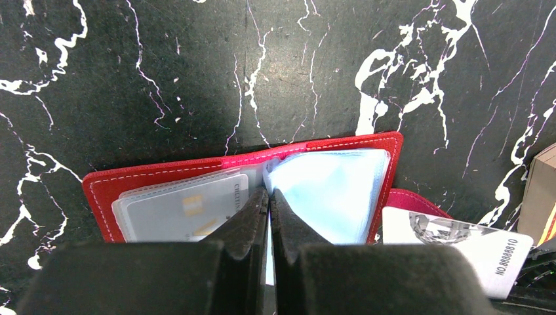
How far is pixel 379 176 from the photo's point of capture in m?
0.16

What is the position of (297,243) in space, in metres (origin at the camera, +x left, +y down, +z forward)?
(-0.007, 0.023, 0.080)

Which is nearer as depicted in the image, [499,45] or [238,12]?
[238,12]

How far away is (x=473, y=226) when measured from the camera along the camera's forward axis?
0.11 m

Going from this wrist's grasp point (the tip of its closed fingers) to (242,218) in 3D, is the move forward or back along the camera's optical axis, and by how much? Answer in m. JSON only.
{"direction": "back", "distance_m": 0.049}

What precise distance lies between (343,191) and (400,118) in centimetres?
5.1

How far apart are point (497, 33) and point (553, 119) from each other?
102 mm

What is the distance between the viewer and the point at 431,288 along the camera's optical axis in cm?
3.0

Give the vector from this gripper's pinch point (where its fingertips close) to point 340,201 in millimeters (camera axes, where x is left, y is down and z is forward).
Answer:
(-40, 5, 7)

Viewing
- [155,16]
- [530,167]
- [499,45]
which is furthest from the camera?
[530,167]

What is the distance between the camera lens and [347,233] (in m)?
0.17

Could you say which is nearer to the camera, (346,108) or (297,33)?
(297,33)

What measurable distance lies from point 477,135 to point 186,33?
18.3cm

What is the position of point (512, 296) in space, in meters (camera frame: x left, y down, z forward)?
(-0.111, 0.063, 0.129)

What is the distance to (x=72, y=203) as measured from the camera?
0.12 metres

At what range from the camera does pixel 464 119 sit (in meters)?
0.17

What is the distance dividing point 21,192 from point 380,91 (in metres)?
0.17

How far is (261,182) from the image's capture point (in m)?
0.14

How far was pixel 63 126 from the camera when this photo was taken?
10.8cm

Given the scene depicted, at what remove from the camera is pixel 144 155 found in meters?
0.12

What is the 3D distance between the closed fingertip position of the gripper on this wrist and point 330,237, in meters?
0.05

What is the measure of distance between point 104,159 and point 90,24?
5.3 cm

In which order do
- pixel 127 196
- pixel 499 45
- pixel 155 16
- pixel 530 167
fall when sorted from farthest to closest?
1. pixel 530 167
2. pixel 499 45
3. pixel 127 196
4. pixel 155 16

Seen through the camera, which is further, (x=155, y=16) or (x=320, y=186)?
(x=320, y=186)

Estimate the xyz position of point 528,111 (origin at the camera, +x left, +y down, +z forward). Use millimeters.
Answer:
(-167, -31, 182)

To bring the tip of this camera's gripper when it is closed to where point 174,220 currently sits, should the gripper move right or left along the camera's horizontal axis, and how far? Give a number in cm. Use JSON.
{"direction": "left", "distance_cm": 4.5}

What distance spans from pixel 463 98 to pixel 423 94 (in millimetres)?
29
